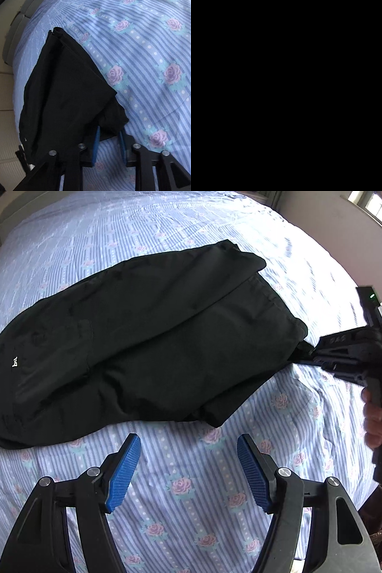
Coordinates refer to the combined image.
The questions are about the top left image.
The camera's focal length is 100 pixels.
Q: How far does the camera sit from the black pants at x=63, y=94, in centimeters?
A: Approximately 15.2 centimeters.
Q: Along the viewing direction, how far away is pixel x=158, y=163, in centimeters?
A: Around 5.2 centimeters.
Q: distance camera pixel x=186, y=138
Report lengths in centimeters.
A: 6.5 centimeters.
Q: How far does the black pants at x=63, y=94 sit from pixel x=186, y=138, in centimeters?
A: That's roughly 18.2 centimeters.
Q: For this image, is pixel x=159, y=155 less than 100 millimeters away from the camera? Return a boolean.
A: true
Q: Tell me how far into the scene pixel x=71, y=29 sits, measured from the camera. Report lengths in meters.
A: Looks like 0.180 meters.
